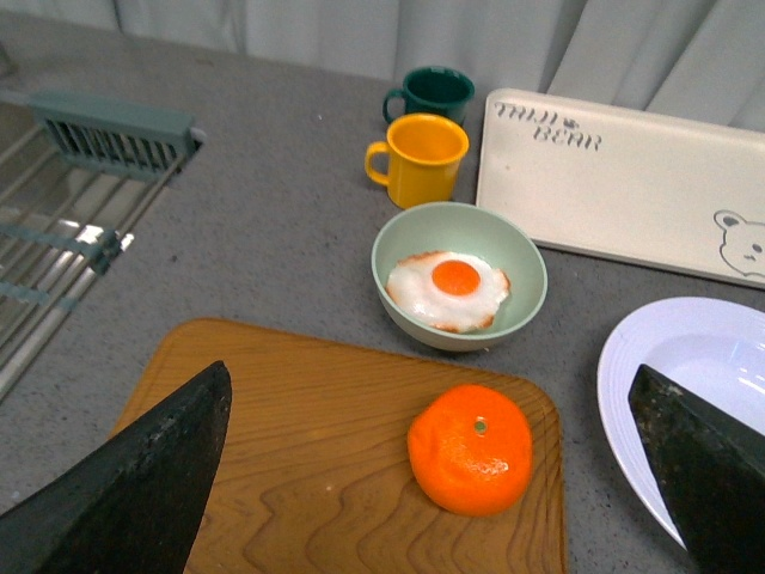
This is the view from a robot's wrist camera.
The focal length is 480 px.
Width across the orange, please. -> 7.2 cm
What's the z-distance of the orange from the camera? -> 26.6 cm
